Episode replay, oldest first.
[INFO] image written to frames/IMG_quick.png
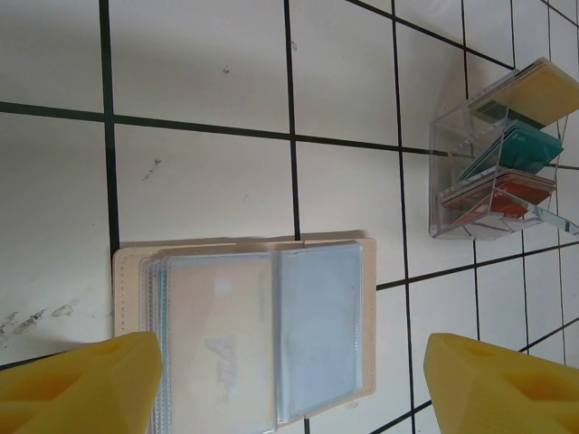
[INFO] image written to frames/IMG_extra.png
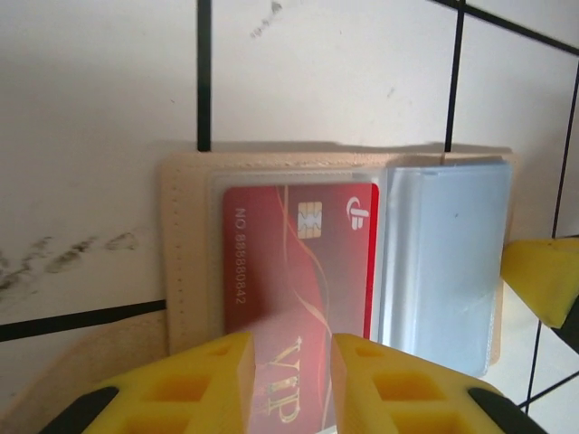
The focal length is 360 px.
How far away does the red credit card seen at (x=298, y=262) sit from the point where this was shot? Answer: 4.2 in
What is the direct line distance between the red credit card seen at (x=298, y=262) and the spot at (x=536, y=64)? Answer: 6.0 in
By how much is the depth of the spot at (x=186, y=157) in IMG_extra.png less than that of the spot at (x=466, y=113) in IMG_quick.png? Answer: 7.1 in
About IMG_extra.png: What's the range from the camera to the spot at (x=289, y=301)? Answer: 4.3 in
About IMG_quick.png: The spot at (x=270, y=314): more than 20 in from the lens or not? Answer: no
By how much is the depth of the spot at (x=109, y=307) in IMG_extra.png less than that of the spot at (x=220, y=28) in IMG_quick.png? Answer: 3.9 in
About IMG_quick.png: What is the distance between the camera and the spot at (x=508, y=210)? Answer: 10.8 in
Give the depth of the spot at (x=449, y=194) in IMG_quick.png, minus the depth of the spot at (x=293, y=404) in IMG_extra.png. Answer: 6.5 in
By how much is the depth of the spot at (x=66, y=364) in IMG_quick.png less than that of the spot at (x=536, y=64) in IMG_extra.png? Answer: 3.6 in
